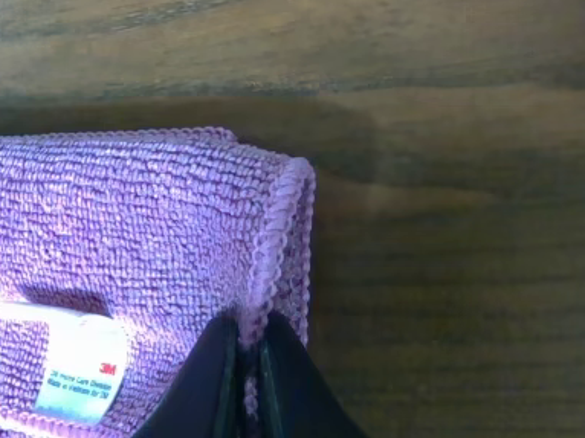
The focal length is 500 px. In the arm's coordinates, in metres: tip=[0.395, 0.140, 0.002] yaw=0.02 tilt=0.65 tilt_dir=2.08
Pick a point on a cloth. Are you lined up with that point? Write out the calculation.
Cloth: at (139, 228)
Where the gripper would land, going straight down: (260, 342)
Offset right in the picture: about -0.022 m
Offset up in the picture: about 0.024 m
Picture right, in the arm's axes = (cos(yaw), sin(yaw)) = (cos(0.02), sin(0.02)) = (1.000, 0.020)
Picture up, in the arm's axes = (-sin(yaw), cos(yaw)) = (-0.020, 1.000)
Move = offset right * picture right + offset up * picture up = -0.022 * (1.000, 0.020) + 0.024 * (-0.020, 1.000) = (-0.022, 0.024) m
Target = tip + move = (0.395, 0.140) + (-0.022, 0.024) = (0.373, 0.164) m
Length of the move = sqrt((-0.022)^2 + 0.024^2) = 0.033 m
Lined up (within 0.02 m)? 0.033 >= 0.02, so no
